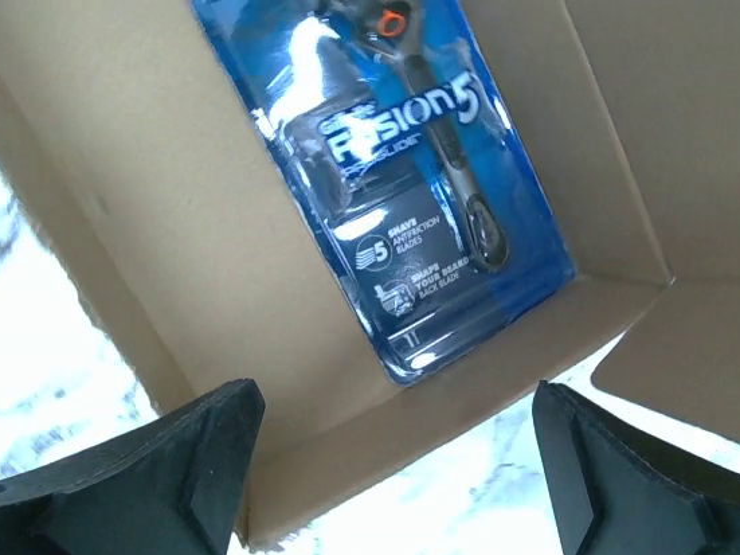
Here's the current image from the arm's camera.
Prompt: How far to the left or right of where the gripper is pointing is the box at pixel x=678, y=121? A rough figure will do.
Response: Right by 9 centimetres

Prompt: Determine how far the end effector tips are from the blue razor blister pack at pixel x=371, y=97. A rough figure will do.
Response: 14 centimetres

Prompt: In this picture, how far from the camera is the box? A rough figure will do.
Response: 16 centimetres

